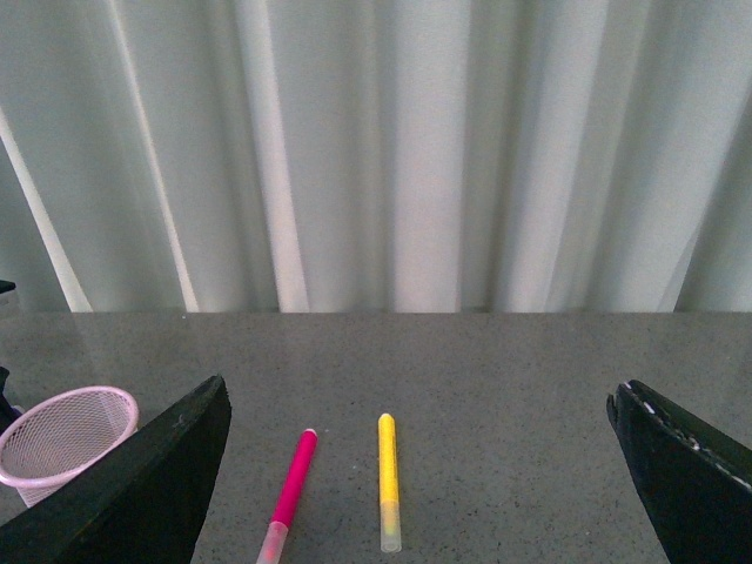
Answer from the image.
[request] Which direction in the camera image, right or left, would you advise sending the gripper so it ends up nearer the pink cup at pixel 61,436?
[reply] left
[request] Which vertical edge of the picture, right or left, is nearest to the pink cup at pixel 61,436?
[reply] left
